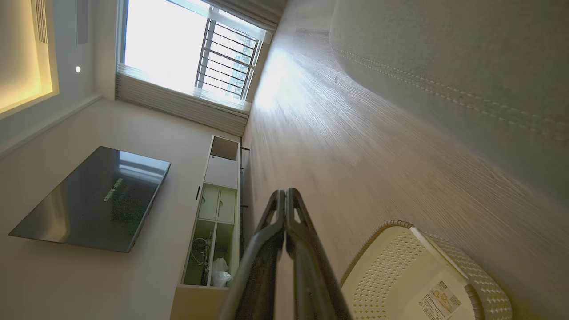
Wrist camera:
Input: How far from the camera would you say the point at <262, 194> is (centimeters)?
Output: Looks like 184.5 centimeters.
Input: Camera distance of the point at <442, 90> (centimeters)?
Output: The camera is 17.2 centimeters from the point at <442, 90>.
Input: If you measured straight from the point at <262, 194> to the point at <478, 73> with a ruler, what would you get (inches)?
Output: It's about 69.4 inches.
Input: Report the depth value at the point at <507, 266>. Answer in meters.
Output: Estimated at 0.354 meters.
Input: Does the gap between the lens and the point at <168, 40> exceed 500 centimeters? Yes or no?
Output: no
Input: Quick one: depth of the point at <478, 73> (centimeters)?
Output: It's about 14.1 centimeters away.
